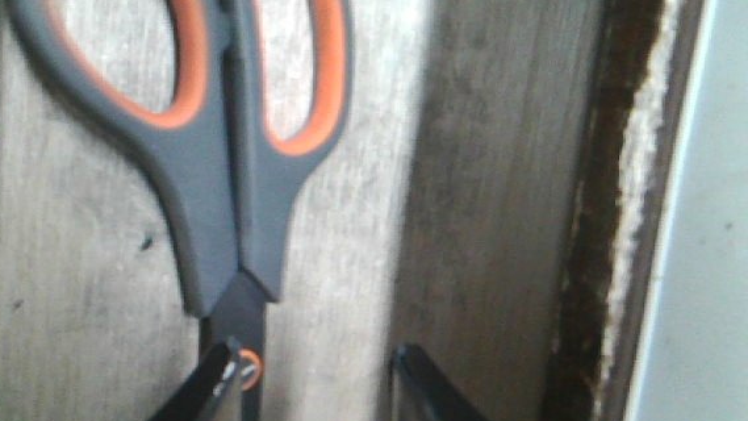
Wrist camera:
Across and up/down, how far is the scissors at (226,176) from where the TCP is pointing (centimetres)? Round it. left: 3, up: 2
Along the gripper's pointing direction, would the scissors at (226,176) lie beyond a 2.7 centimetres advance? yes
